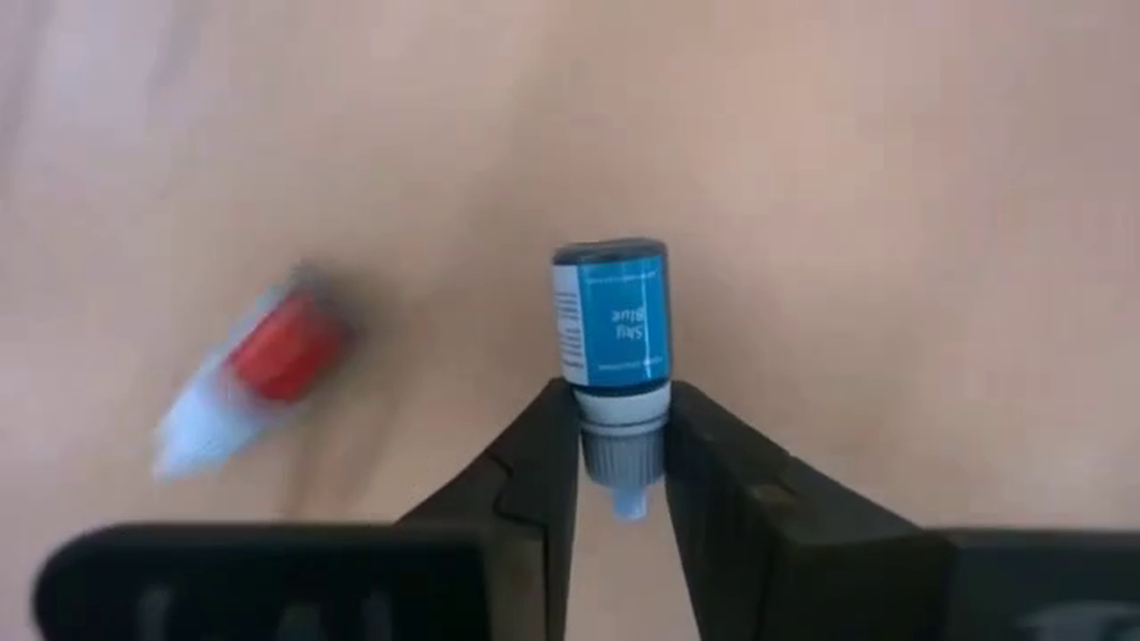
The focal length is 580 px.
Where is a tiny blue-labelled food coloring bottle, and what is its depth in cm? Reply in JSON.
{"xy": [611, 273], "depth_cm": 8.9}
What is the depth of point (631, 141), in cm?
11.5
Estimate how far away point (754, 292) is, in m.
0.117
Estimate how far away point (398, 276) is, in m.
0.121
